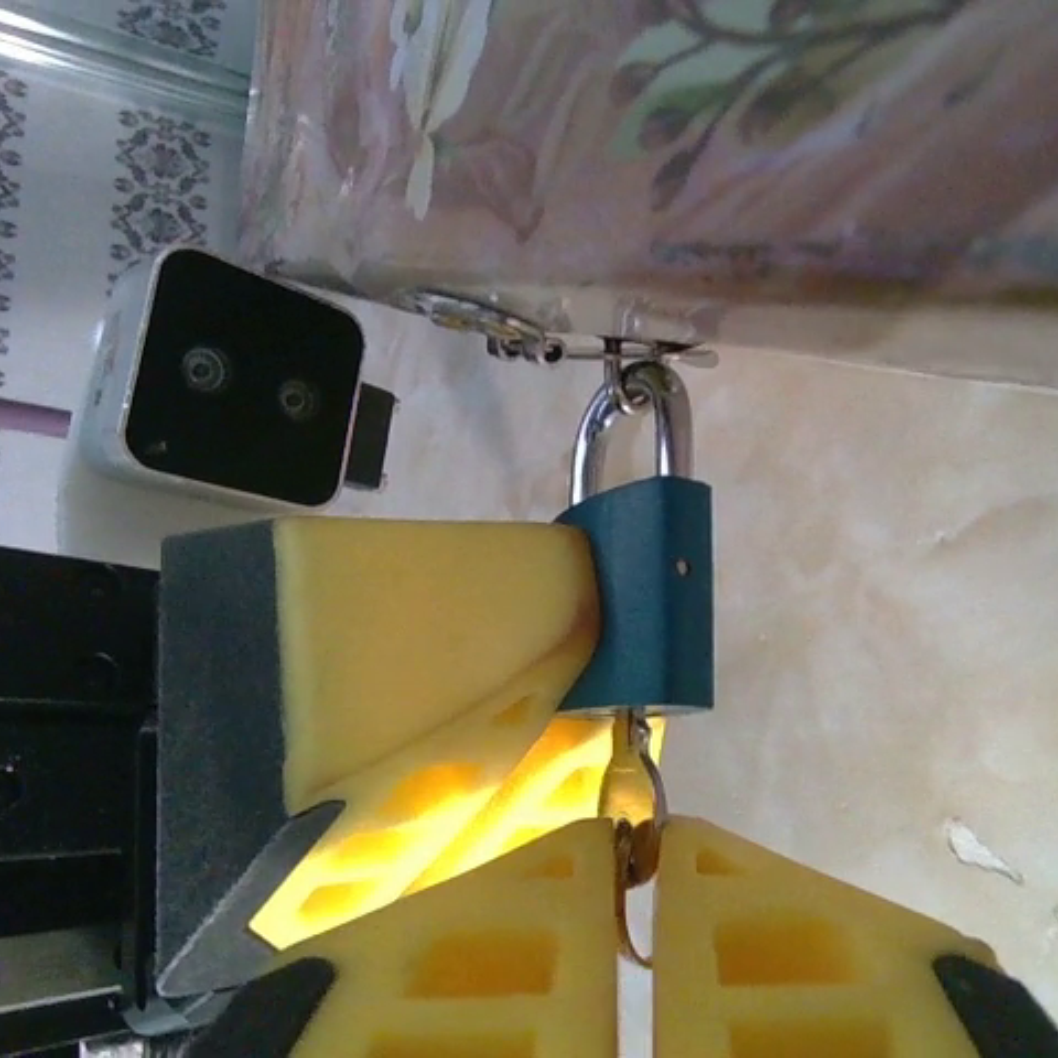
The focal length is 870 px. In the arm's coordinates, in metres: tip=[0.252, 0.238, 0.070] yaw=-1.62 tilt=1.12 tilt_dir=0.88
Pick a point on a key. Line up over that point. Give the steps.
Key: at (631, 772)
Going straight down, the gripper lands at: (989, 806)
Offset right in the picture ≈ -0.003 m
Offset up in the picture ≈ 0.010 m
Picture right, in the arm's axes = (cos(yaw), sin(yaw)) = (cos(-1.62), sin(-1.62)) = (-0.049, -0.999)
Picture up, in the arm's axes = (-sin(yaw), cos(yaw)) = (0.999, -0.049)
Move = offset right × picture right + offset up × picture up = -0.003 × (-0.049, -0.999) + 0.010 × (0.999, -0.049) = (0.010, 0.003) m
New position = tip + move = (0.252, 0.238) + (0.010, 0.003) = (0.262, 0.241) m
Length of the move = √(0.010² + 0.003²) = 0.010 m
Lined up already (within 0.02 m)? 0.010 < 0.02, so yes
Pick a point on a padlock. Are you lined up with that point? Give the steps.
Padlock: at (644, 591)
Going straight down, the gripper lands at: (989, 806)
Offset right in the picture ≈ 0.004 m
Offset up in the picture ≈ 0.029 m
Picture right, in the arm's axes = (cos(yaw), sin(yaw)) = (cos(-1.62), sin(-1.62)) = (-0.049, -0.999)
Picture up, in the arm's axes = (-sin(yaw), cos(yaw)) = (0.999, -0.049)
Move = offset right × picture right + offset up × picture up = 0.004 × (-0.049, -0.999) + 0.029 × (0.999, -0.049) = (0.029, -0.005) m
New position = tip + move = (0.252, 0.238) + (0.029, -0.005) = (0.281, 0.233) m
Length of the move = √(0.029² + (-0.005)²) = 0.029 m
Lined up (within 0.02 m)? 0.029 ≥ 0.02, so no
